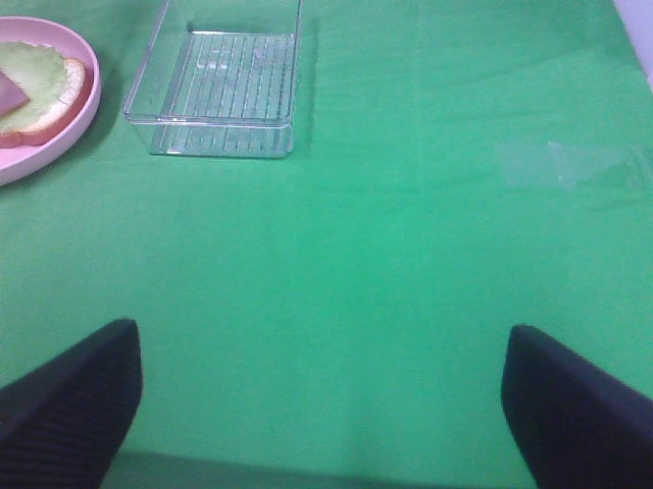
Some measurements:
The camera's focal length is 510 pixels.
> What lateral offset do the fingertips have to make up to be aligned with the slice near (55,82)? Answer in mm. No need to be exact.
227 mm to the left
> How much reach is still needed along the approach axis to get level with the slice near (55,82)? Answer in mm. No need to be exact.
approx. 364 mm
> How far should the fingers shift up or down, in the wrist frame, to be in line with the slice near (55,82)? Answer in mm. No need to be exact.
30 mm up
